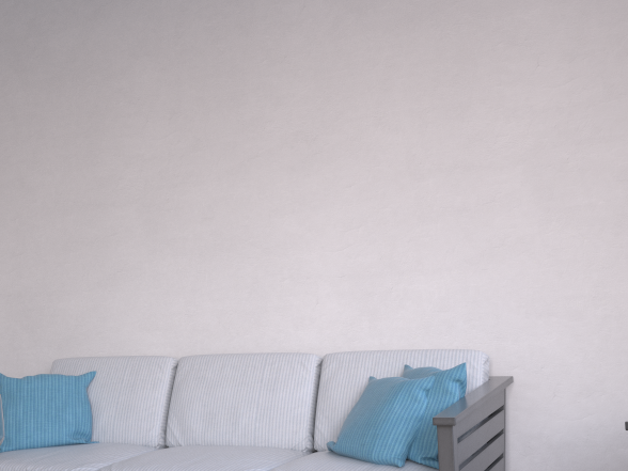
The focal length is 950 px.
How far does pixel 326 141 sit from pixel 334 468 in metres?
1.45

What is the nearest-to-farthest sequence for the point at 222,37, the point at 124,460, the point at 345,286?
the point at 124,460 < the point at 345,286 < the point at 222,37

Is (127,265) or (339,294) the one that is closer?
(339,294)

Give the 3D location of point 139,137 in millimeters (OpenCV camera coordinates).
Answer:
(-797, -447, 4358)

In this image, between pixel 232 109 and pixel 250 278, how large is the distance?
74 cm

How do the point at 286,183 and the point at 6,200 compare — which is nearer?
the point at 286,183

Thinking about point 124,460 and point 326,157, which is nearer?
point 124,460

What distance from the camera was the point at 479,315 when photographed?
3665 mm

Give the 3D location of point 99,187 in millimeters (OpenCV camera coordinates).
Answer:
(-998, -223, 4439)

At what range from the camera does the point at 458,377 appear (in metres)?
3.15

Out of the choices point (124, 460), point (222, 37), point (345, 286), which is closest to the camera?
point (124, 460)

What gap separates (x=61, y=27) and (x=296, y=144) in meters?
1.39

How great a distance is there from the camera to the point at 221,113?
4185 mm

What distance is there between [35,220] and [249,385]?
1508 millimetres

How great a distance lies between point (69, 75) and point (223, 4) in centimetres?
87

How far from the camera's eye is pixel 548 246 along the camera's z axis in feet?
11.7

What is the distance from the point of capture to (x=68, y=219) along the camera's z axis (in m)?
4.50

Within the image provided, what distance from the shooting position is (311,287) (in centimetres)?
397

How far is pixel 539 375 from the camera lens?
11.7 ft

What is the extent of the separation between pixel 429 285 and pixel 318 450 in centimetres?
78

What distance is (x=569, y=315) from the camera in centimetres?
352

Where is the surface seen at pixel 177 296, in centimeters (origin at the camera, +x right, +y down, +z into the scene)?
(-61, 27, 424)

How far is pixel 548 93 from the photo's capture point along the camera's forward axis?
360 cm
